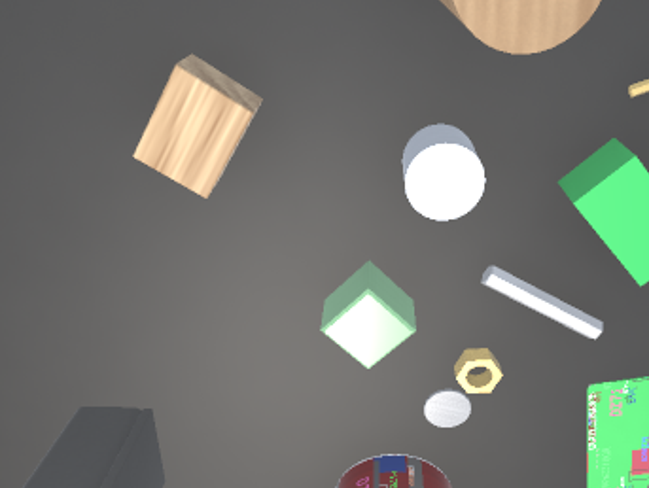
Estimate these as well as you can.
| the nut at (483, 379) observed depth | 30 centimetres |
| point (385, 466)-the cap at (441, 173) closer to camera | the cap at (441, 173) |
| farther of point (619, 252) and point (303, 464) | point (303, 464) |
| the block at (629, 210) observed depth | 24 centimetres |
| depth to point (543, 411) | 31 centimetres |
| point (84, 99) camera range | 26 centimetres |
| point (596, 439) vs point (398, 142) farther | point (596, 439) |
